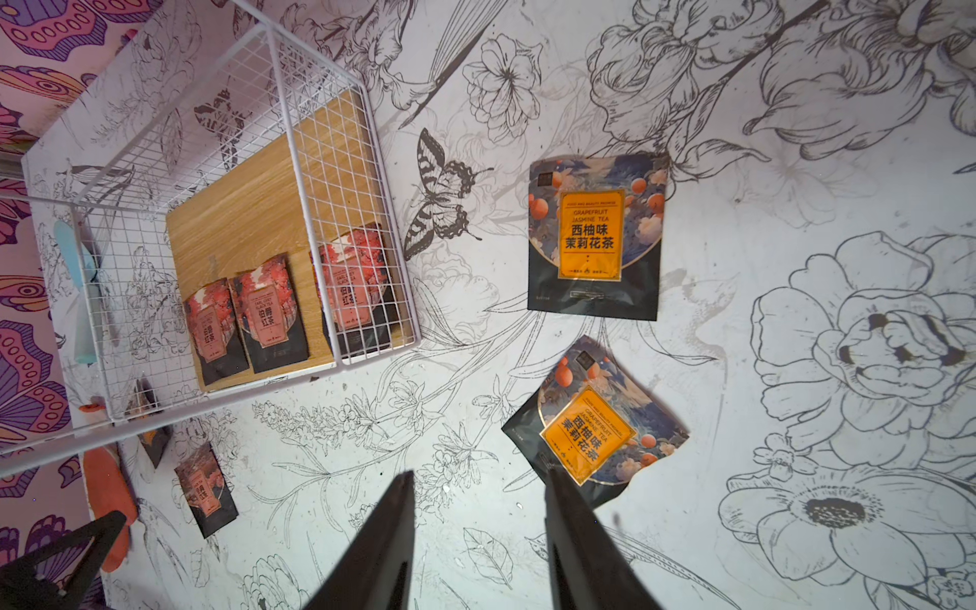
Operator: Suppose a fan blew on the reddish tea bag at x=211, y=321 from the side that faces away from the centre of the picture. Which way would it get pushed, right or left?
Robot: right
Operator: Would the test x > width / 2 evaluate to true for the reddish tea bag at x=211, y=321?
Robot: no
